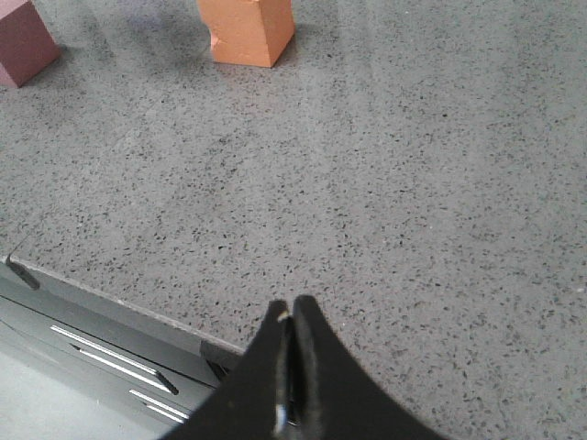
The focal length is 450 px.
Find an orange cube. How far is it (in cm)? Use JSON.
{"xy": [251, 31], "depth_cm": 38.8}
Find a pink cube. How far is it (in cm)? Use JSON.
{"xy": [27, 45], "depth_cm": 43.7}
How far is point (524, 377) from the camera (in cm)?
21.3
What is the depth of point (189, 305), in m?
0.262
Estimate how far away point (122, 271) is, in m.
0.284
